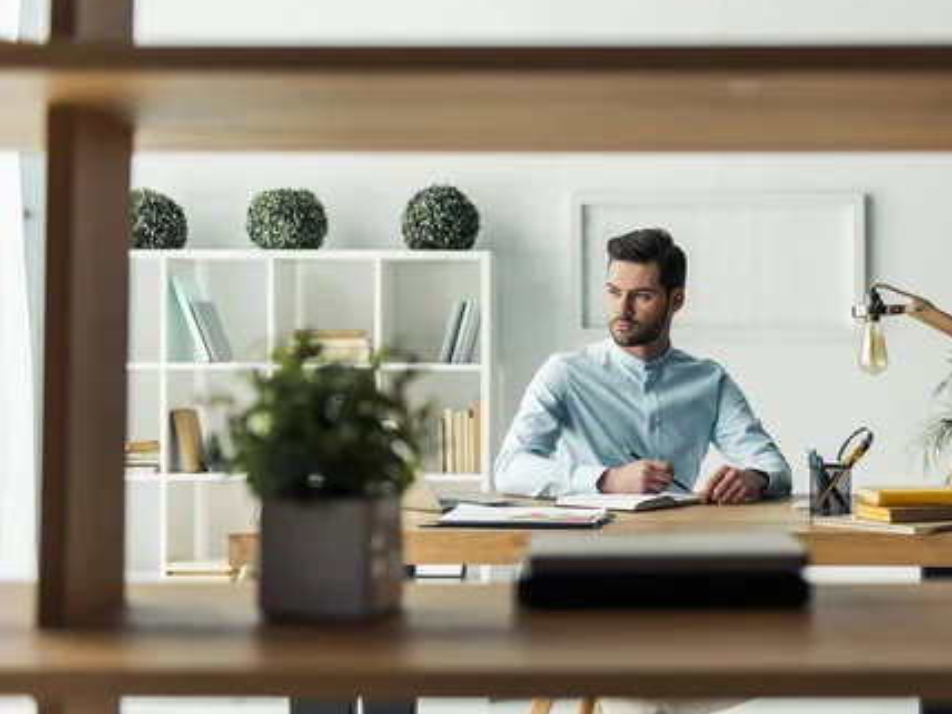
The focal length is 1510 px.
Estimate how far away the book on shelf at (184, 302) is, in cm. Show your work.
Edges: (177, 273), (213, 360)
Actual span: about 34.1 cm
Apparent span = sqrt((213 - 177)^2 + (360 - 273)^2) = 94 px
Distance = focal length * actual span / apparent span = 1510 * 34.1 / 94 = 547.8 cm
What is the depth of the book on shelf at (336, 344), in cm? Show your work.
Edges: (312, 340), (370, 340)
Actual span: about 20.9 cm
Apparent span = 370 - 312 = 58 px
Distance = focal length * actual span / apparent span = 1510 * 20.9 / 58 = 544.1 cm
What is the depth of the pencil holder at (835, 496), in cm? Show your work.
Edges: (830, 462), (830, 516)
Actual span: about 11.4 cm
Apparent span = 516 - 462 = 54 px
Distance = focal length * actual span / apparent span = 1510 * 11.4 / 54 = 318.8 cm
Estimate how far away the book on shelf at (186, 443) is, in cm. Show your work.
Edges: (186, 407), (190, 473)
Actual span: about 24.4 cm
Apparent span = sqrt((190 - 186)^2 + (473 - 407)^2) = 66 px
Distance = focal length * actual span / apparent span = 1510 * 24.4 / 66 = 558.2 cm
